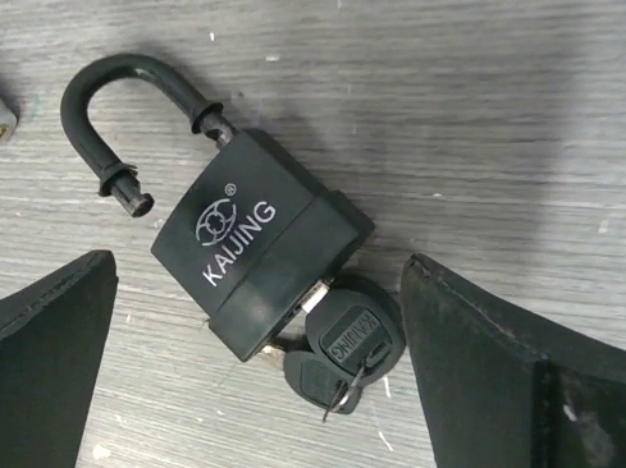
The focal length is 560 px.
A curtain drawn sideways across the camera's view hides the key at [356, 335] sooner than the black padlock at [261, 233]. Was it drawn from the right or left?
right

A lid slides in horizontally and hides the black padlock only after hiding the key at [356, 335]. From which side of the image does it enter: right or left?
right

